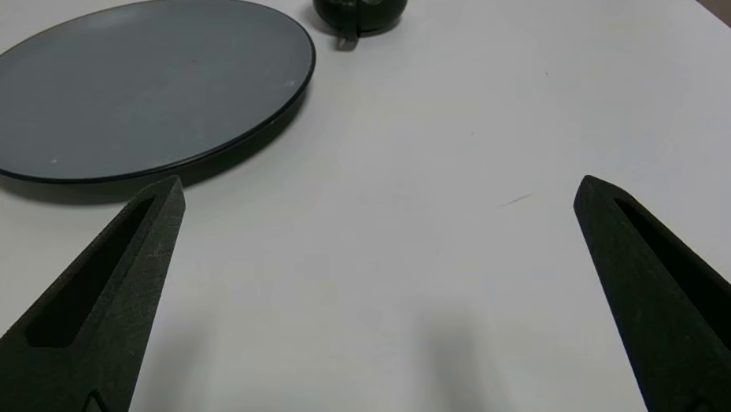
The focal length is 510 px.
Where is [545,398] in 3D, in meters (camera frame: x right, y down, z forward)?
(0.063, 0.067, 0.182)

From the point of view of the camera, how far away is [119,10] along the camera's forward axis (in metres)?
0.41

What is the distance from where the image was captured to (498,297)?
21.7 centimetres

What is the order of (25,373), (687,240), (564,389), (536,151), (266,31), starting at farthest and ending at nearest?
1. (266,31)
2. (536,151)
3. (687,240)
4. (564,389)
5. (25,373)

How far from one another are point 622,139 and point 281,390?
0.24 meters

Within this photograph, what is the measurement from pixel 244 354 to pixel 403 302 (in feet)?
0.22

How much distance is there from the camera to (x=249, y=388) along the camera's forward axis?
182 millimetres

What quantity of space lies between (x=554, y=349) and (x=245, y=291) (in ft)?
0.41

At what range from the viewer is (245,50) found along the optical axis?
0.37 metres

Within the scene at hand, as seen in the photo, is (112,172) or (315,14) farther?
(315,14)

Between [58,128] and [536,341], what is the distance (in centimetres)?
29.4

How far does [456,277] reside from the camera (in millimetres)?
225

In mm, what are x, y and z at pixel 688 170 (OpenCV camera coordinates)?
(173, -19, 286)

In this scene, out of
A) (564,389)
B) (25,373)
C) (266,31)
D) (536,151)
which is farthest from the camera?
(266,31)

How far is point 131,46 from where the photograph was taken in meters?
0.38

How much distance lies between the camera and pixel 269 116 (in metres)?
0.29

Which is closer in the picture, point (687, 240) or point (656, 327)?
point (656, 327)

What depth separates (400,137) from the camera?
0.31 m

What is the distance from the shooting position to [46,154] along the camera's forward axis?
0.28 m

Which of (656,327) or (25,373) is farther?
(656,327)

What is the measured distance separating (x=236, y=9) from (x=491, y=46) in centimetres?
20.4

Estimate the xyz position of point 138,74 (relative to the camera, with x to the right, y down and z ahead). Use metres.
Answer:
(-0.159, -0.092, 0.351)
